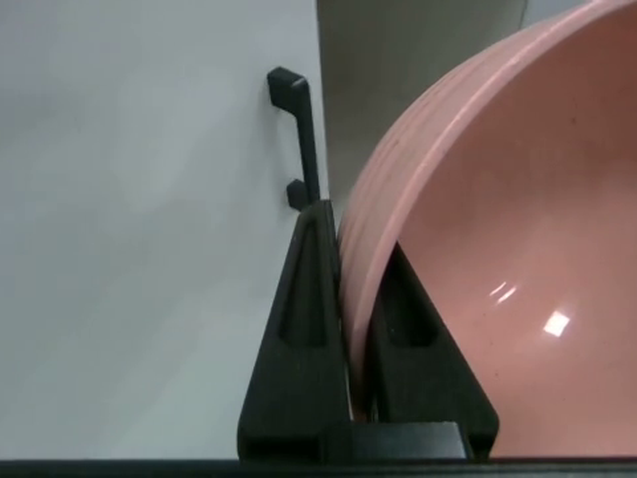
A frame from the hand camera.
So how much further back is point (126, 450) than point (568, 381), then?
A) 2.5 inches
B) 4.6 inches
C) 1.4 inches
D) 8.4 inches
B)
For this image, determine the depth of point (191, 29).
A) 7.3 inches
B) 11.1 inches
A)
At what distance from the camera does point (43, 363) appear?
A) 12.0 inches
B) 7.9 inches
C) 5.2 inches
B)
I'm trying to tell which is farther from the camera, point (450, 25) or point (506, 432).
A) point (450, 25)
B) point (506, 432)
A)
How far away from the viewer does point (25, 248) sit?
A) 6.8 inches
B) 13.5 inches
A)
